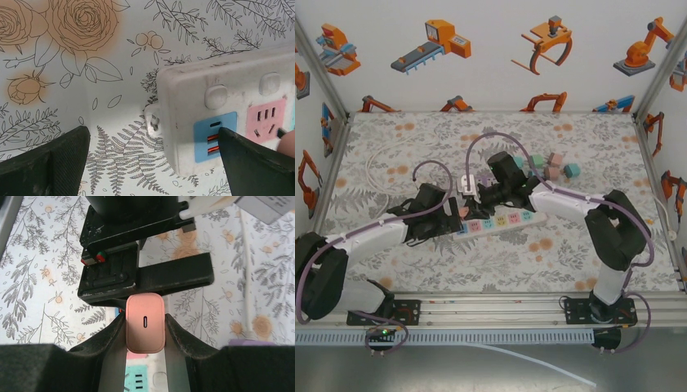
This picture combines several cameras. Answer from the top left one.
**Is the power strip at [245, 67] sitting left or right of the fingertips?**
right

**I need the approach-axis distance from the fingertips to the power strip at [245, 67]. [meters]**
0.025

